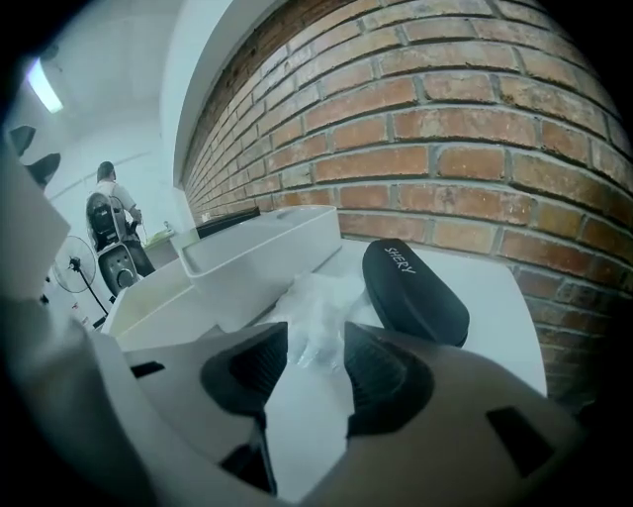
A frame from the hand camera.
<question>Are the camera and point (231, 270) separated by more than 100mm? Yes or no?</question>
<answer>Yes.</answer>
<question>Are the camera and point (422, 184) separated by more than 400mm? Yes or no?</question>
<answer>No.</answer>
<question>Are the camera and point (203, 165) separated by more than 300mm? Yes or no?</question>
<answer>Yes.</answer>
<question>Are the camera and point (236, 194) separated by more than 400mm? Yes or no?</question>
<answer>Yes.</answer>
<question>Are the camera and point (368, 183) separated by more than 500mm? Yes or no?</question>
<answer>No.</answer>
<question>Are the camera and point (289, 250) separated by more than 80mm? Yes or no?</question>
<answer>Yes.</answer>
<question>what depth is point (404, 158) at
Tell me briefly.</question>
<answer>Looks like 196mm.</answer>
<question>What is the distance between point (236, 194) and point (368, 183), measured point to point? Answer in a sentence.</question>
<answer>I get 582mm.</answer>
